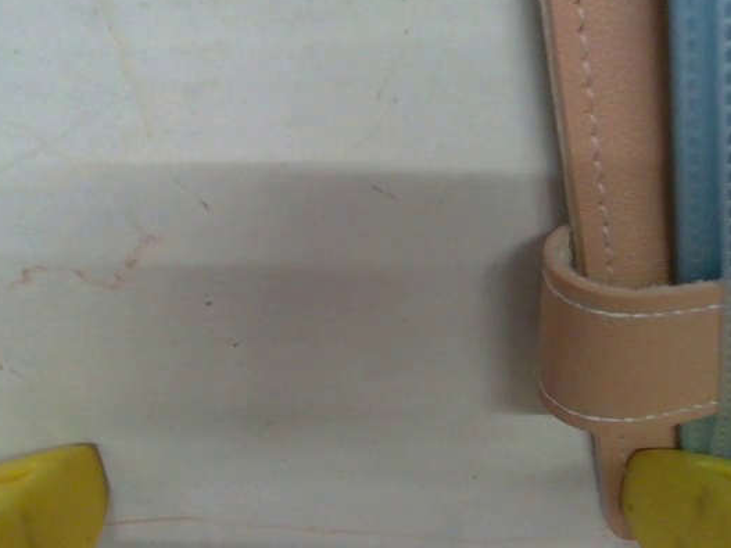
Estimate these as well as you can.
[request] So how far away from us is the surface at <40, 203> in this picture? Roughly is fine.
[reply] Around 7 centimeters.
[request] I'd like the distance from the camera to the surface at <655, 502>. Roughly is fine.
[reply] Around 9 centimeters.
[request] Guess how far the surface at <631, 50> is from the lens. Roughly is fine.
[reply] Around 6 centimeters.
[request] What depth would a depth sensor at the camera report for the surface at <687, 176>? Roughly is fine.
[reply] Around 6 centimeters.
